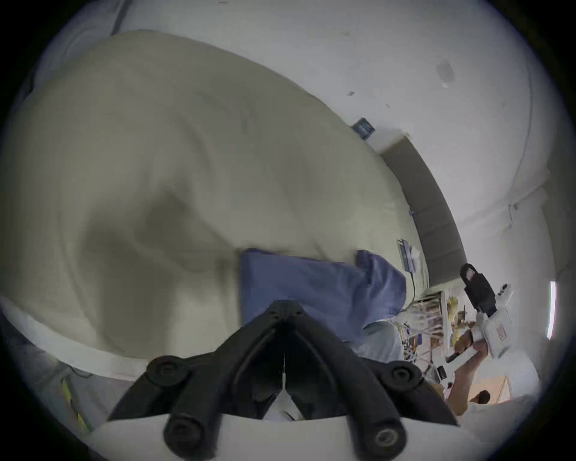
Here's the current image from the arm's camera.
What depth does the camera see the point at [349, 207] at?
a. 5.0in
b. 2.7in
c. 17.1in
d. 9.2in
c
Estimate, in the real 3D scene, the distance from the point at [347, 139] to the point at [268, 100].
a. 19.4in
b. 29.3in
a
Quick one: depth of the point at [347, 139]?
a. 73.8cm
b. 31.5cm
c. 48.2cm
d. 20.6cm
a
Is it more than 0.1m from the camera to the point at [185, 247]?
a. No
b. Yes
b
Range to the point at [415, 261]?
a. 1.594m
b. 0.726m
b
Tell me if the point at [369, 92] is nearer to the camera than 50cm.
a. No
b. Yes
a
